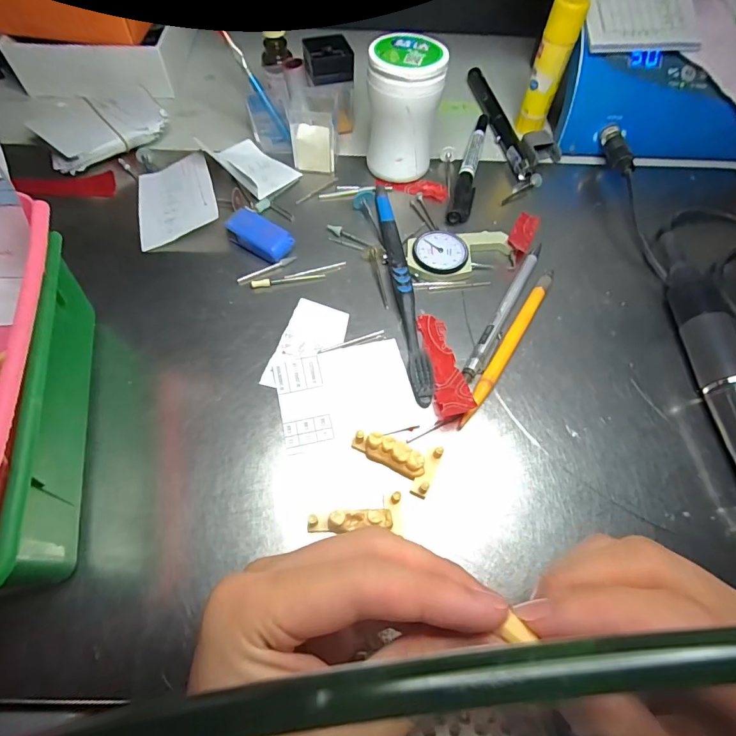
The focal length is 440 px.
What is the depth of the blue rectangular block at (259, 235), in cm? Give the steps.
Opposite edges: (229, 218), (289, 254)
Real span across the view ≈ 4.8 cm
Apparent span = √((289 − 229)² + (254 − 218)²) = 70 px
Distance = focal length × real span / apparent span = 440 × 4.8 / 70 = 30.2 cm
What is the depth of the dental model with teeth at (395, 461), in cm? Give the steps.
Opposite edges: (351, 440), (436, 473)
Real span across the view ≈ 4.7 cm
Apparent span = √((436 − 351)² + (473 − 440)²) = 91 px
Distance = focal length × real span / apparent span = 440 × 4.7 / 91 = 22.7 cm
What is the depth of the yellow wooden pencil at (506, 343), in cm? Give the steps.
Opposite edges: (551, 272), (459, 428)
Real span across the view ≈ 11.1 cm
Apparent span = √((551 − 459)² + (428 − 272)²) = 181 px
Distance = focal length × real span / apparent span = 440 × 11.1 / 181 = 27.0 cm
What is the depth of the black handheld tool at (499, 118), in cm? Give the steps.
Opposite edges: (473, 67), (529, 178)
Real span across the view ≈ 10.7 cm
Apparent span = √((529 − 473)² + (178 − 67)²) = 124 px
Distance = focal length × real span / apparent span = 440 × 10.7 / 124 = 38.0 cm
